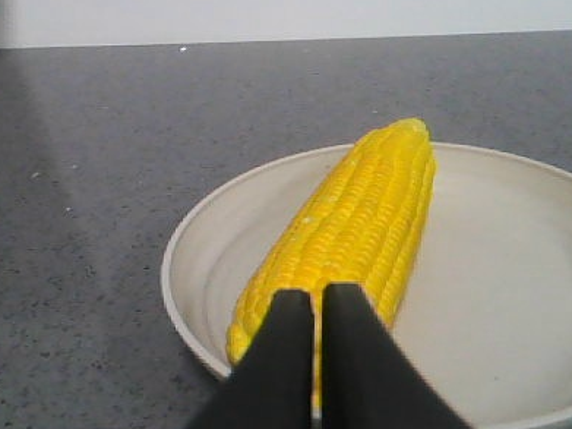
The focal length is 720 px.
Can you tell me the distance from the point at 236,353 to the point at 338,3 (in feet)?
1.563

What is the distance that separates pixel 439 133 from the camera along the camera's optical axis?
45.6 cm

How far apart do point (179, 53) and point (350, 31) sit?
15.7cm

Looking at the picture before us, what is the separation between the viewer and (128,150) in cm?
46.4

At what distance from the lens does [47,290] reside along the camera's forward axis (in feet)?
1.088

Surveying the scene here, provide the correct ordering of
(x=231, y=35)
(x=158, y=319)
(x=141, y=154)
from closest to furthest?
1. (x=158, y=319)
2. (x=141, y=154)
3. (x=231, y=35)

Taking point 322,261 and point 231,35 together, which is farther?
point 231,35

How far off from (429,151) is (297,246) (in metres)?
0.100

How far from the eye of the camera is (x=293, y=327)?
101 millimetres

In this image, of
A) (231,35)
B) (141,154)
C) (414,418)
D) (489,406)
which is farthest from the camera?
(231,35)

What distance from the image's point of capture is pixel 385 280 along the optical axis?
239 millimetres

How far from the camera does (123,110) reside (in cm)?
52.7

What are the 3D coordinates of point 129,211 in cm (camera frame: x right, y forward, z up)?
(-8.3, 39.1, 0.2)

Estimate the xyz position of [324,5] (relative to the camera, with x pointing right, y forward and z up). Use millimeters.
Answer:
(35, 640, 190)

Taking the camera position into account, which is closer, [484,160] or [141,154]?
[484,160]

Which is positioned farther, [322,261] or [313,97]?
[313,97]

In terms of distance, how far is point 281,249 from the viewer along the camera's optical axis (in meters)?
0.258

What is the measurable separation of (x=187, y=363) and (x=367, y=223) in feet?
0.279

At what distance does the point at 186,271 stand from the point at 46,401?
71mm

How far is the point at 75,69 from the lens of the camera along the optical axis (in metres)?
0.617

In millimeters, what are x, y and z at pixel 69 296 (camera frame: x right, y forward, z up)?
(-95, 327, -35)

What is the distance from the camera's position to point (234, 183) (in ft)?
1.138

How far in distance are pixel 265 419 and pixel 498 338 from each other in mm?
213
